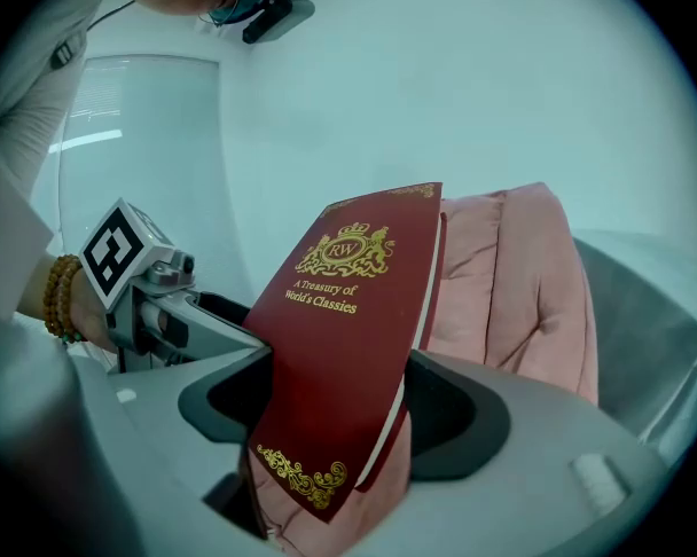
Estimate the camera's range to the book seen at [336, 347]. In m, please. 0.085
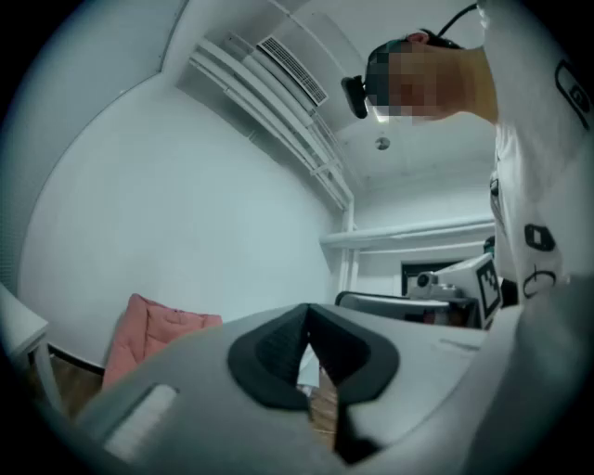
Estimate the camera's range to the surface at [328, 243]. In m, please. 2.340
